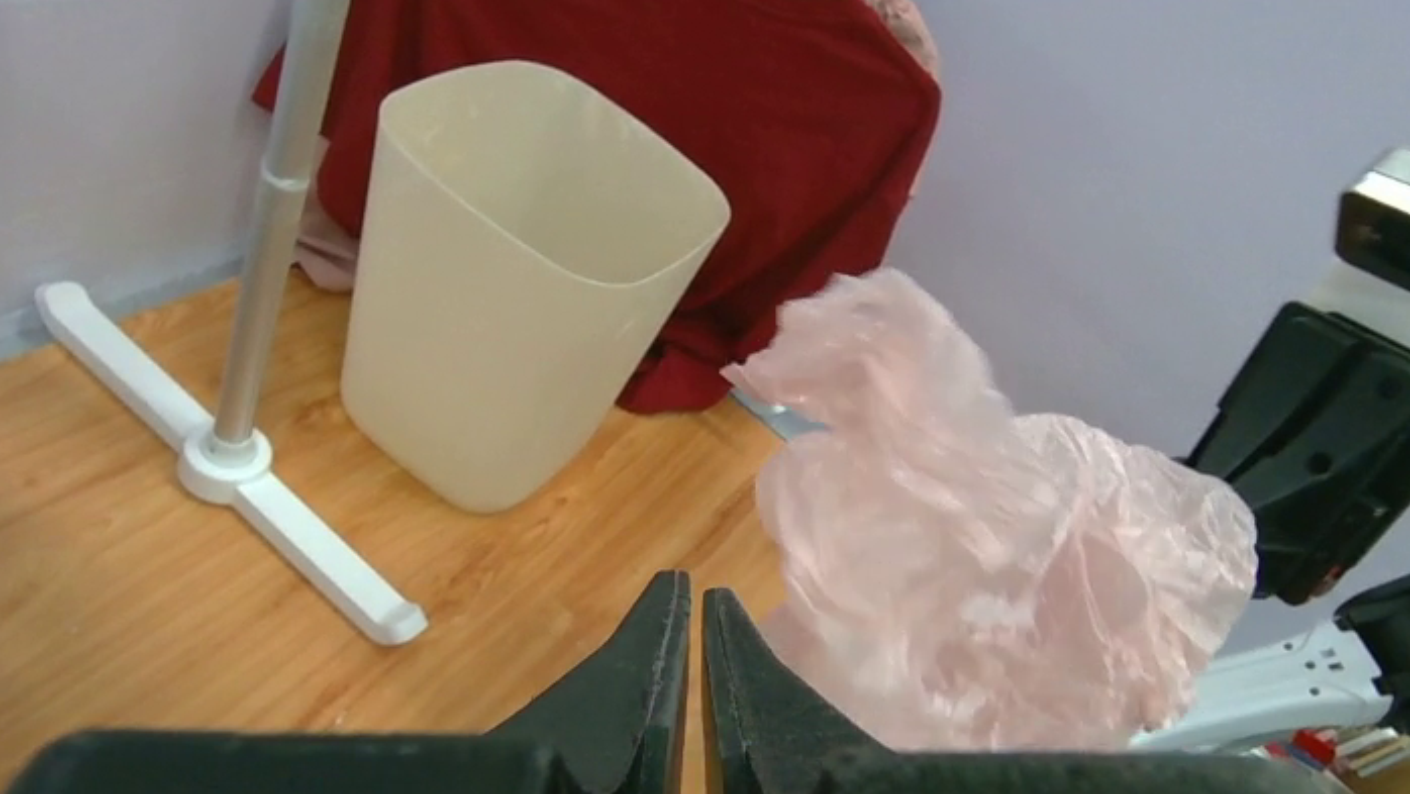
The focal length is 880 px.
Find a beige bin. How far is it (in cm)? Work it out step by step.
Pixel: (544, 219)
Edge pixels: (378, 444), (598, 94)
Size in the image = √((598 - 378)² + (444 - 94)²) = 413 px
Real size ≈ 31.4 cm
Depth = focal length × real size / size in the image = 880 × 31.4 / 413 = 66.9 cm
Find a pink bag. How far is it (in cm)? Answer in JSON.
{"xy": [1051, 532], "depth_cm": 23.1}
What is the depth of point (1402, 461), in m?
0.309
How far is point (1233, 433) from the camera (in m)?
0.331
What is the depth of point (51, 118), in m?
0.546
